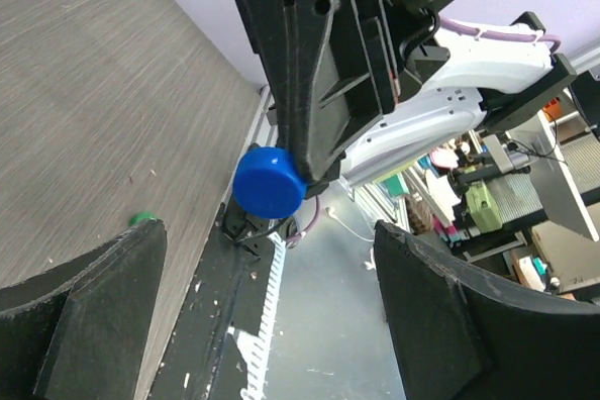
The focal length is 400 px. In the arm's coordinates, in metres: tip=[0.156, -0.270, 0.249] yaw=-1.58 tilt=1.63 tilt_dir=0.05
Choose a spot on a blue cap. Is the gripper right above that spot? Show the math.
Blue cap: at (269, 183)
Where the gripper would land: (12, 378)
Gap right in the image ≈ -0.005 m, after correcting for the viewing angle (in raw pixels, the point is right of the landing spot)
Gap up in the image ≈ 0.016 m
Image right, in the arm's axes = (cos(yaw), sin(yaw)) = (cos(-1.58), sin(-1.58)) = (-0.009, -1.000)
Image up, in the arm's axes = (-sin(yaw), cos(yaw)) = (1.000, -0.009)
Move = gap right × image right + gap up × image up = -0.005 × (-0.009, -1.000) + 0.016 × (1.000, -0.009) = (0.016, 0.005) m
Target = tip + move = (0.156, -0.270) + (0.016, 0.005) = (0.172, -0.265) m
Length of the move = √(0.016² + 0.005²) = 0.017 m
Lined up (within 0.02 m)? 0.017 < 0.02, so yes
